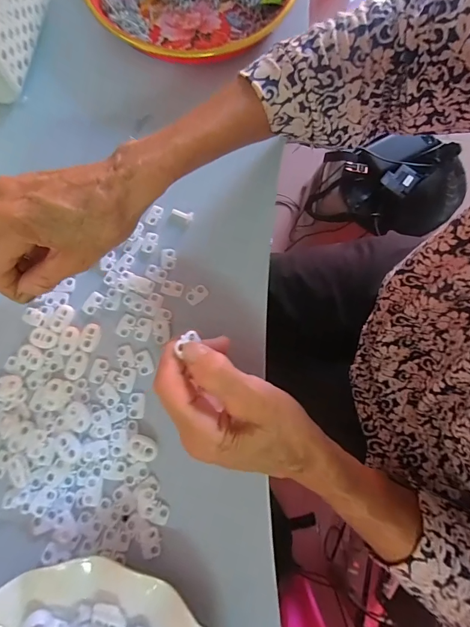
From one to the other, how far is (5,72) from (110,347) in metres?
0.264

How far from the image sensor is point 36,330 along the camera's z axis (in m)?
0.290

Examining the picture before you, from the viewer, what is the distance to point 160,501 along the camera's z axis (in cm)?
27.4

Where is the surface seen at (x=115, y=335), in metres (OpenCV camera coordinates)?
(-0.097, 0.014, 0.294)

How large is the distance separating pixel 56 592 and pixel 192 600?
8.6 centimetres

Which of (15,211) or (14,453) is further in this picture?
(14,453)

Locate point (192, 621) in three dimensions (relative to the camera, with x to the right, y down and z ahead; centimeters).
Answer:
(-2.6, 17.9, 24.1)

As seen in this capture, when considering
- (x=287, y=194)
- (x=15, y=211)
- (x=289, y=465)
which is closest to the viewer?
(x=15, y=211)

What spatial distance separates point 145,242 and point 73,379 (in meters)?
0.124

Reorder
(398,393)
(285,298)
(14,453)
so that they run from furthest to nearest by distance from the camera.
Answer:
(285,298) > (398,393) > (14,453)

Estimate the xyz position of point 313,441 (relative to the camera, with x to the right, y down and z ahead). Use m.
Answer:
(0.049, 0.077, 0.239)

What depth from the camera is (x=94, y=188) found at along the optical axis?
0.702ft

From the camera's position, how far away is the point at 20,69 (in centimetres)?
31.1

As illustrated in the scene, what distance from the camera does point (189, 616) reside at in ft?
0.793

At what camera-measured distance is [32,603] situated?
246 mm

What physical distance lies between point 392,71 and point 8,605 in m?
0.431

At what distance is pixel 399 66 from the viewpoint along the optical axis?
23.2cm

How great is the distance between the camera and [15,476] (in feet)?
0.893

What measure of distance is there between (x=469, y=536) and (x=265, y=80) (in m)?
0.361

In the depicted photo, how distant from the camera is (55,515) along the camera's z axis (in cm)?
26.8

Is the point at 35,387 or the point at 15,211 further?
the point at 35,387

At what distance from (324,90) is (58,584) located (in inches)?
14.43

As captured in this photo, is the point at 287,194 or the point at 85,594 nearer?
the point at 85,594
